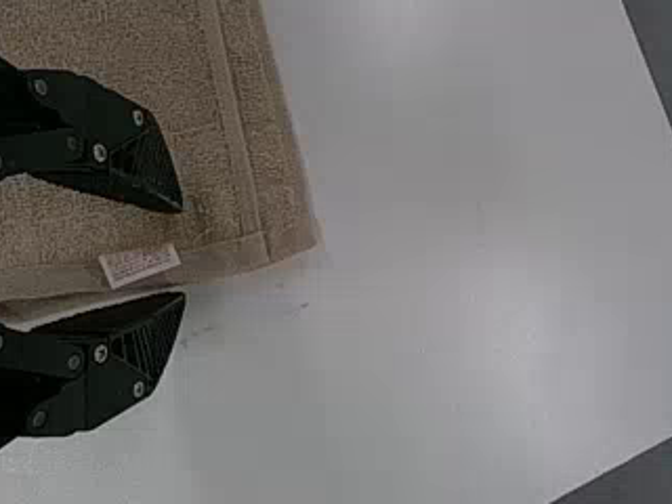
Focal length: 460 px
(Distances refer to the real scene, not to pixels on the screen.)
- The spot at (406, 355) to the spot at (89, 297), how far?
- Close to 14.8 cm.
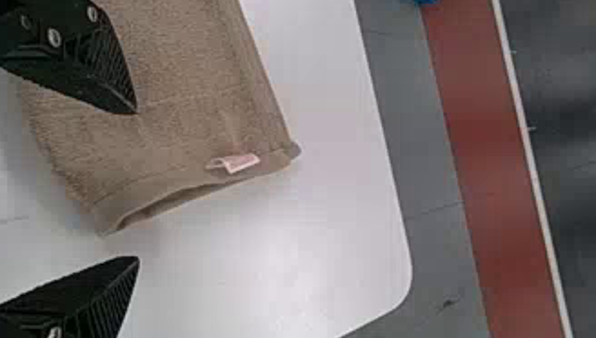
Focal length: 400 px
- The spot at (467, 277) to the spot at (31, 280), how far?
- Close to 199.5 cm.
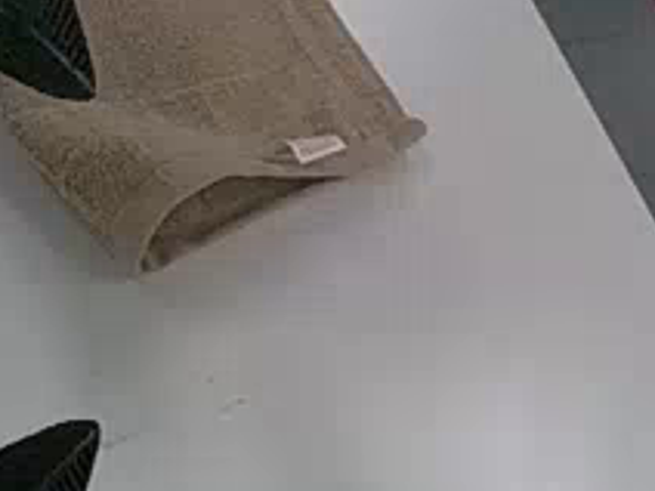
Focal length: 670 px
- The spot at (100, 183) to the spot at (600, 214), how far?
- Close to 26.5 cm.
